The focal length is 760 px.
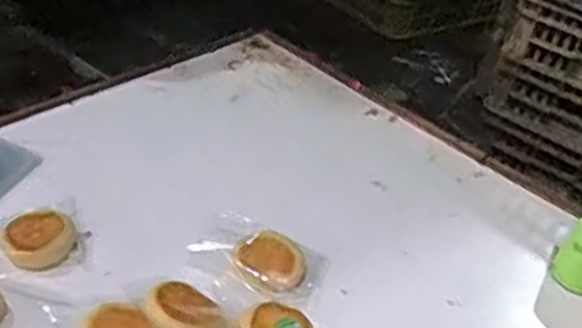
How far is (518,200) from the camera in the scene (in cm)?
131.0

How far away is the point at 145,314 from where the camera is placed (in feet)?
2.979

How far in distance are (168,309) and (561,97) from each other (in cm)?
105.3

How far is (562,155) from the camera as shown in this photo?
1.638 meters

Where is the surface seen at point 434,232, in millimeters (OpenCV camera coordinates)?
(222, 108, 1202)

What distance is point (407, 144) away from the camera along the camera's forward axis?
1352mm

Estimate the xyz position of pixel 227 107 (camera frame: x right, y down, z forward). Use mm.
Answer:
(-117, -103, 1386)

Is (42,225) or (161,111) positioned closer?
(42,225)

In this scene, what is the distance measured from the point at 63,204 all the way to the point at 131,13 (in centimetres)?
91.5

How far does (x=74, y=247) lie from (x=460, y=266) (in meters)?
0.566

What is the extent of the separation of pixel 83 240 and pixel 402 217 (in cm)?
50.2

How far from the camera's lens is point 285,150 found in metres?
1.299

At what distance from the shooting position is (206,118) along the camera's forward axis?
4.402 feet

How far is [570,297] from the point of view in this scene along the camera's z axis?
1.104 metres

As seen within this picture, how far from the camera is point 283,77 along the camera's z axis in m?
1.470

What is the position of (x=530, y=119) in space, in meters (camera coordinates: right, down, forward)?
(0.506, -0.093, 1.665)

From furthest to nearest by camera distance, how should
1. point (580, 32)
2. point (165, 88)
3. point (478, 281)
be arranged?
point (580, 32)
point (165, 88)
point (478, 281)

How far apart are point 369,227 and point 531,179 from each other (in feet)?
2.055

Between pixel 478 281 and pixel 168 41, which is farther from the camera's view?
pixel 168 41

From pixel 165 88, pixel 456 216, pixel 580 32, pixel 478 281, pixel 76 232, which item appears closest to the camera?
pixel 76 232

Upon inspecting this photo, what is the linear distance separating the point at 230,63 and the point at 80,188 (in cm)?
49.7

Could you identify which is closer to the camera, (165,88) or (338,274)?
(338,274)

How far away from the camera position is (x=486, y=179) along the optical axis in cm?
132.6
